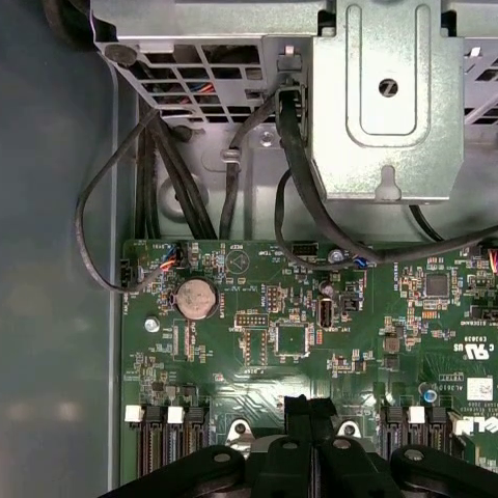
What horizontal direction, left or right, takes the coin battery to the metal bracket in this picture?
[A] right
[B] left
A
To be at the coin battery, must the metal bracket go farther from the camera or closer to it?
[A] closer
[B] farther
B
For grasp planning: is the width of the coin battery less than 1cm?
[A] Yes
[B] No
B
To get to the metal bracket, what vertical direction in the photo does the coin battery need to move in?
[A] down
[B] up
B
